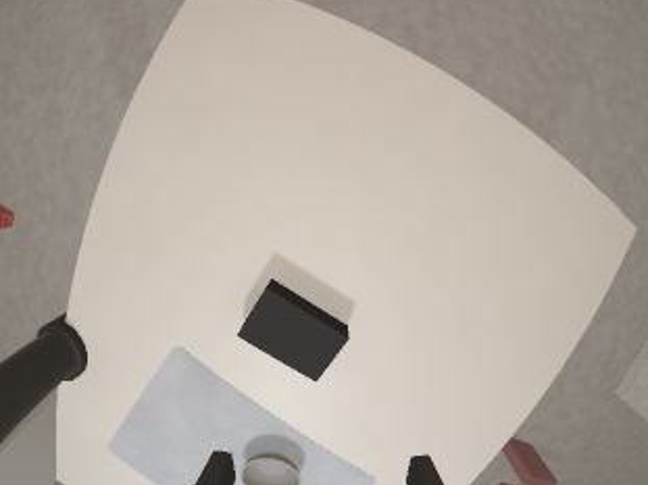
Question: Depth reading at the box at (x=294, y=332)?
Answer: The box at (x=294, y=332) sits about 0.372 m away.

Question: How far apart, point to point, are the spot at (x=32, y=327) and the bowl at (x=271, y=475)?
Answer: 1.640 m

Question: Tell me the distance between the camera and the spot at (x=148, y=80).
Answer: The depth is 0.366 m.

Question: How far is the box at (x=294, y=332) away from the spot at (x=405, y=140)?
Answer: About 0.238 m apart.

Question: How far back from the lens is the bowl at (x=271, y=475)?
Answer: Around 0.445 m.

Question: How far away from the viewer does the spot at (x=32, y=327) sit?
Answer: It's 1.350 m away.

Question: Determine the distance from the spot at (x=148, y=80) to the spot at (x=440, y=263).
Answer: Approximately 0.403 m.

